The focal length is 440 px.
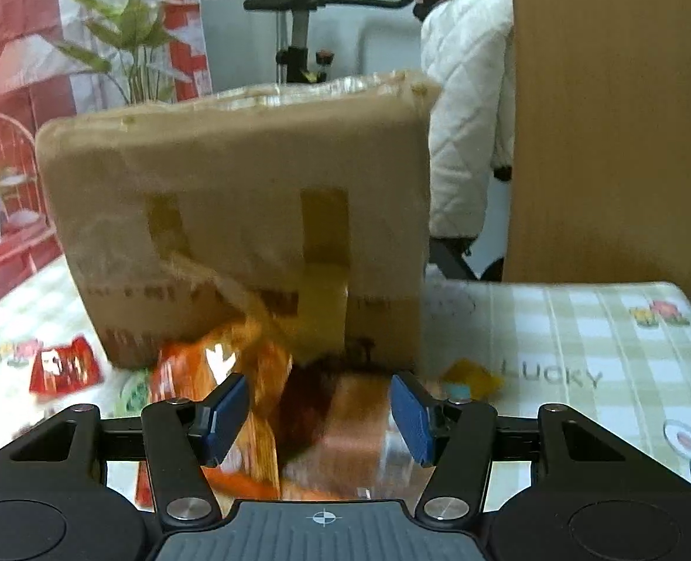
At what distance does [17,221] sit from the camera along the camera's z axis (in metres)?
0.855

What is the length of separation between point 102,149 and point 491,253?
130.6 centimetres

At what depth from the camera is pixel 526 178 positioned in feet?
1.977

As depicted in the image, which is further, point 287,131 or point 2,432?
point 2,432

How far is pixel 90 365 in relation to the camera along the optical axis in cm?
37.6

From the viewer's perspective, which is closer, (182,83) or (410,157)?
(410,157)

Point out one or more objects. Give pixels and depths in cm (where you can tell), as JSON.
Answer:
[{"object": "orange snack bag", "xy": [226, 367]}, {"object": "box", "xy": [246, 215], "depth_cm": 27.2}, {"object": "blurred brown packet", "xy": [334, 414], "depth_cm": 27.1}]

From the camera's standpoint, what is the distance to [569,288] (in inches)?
18.52

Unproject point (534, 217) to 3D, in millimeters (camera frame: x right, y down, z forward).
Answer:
(292, -96, 624)

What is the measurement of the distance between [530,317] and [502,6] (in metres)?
0.568

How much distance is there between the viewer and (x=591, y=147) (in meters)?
0.511

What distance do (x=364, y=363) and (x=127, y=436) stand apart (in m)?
0.254

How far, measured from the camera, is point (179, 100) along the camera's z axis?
3.554ft

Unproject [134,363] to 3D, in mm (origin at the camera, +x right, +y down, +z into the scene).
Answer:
(-199, 80, 376)

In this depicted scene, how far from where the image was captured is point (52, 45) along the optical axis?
0.768m

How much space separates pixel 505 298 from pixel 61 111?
1051 mm

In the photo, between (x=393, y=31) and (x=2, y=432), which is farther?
(x=393, y=31)

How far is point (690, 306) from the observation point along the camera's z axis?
0.419m
